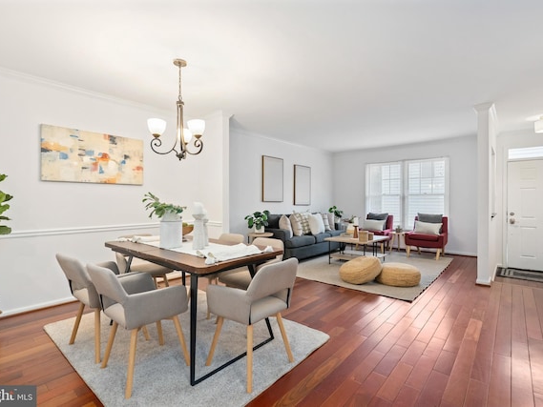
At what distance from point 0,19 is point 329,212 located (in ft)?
21.8

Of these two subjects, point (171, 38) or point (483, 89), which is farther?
point (483, 89)

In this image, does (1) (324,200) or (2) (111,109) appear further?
(1) (324,200)

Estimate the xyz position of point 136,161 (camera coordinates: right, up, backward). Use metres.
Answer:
(-1.87, 0.58, -3.97)

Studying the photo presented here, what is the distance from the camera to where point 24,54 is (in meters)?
2.67

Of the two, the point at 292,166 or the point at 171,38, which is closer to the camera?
the point at 171,38

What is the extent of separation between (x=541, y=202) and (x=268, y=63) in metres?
5.33

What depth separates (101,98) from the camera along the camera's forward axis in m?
3.64

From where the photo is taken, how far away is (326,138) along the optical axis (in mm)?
6352

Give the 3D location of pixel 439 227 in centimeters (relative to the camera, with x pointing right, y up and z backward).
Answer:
(358, -51, -598)

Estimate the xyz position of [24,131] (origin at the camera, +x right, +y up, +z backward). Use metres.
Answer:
(-2.67, 0.78, -3.11)

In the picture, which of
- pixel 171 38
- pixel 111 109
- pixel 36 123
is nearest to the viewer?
pixel 171 38

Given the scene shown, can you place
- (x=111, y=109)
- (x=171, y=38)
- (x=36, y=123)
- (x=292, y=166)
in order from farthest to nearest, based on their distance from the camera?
(x=292, y=166), (x=111, y=109), (x=36, y=123), (x=171, y=38)

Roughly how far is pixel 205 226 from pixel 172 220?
1.03 ft

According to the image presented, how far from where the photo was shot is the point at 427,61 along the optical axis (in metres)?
2.75

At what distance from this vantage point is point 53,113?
130 inches

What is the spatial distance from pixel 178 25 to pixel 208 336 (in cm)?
261

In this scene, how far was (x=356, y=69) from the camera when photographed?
2922 mm

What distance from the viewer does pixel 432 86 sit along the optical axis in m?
3.36

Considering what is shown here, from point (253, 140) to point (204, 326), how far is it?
406 centimetres

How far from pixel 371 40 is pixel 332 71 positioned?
64 cm

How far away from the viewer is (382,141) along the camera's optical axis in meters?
6.57

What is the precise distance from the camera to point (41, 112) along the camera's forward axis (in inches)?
126
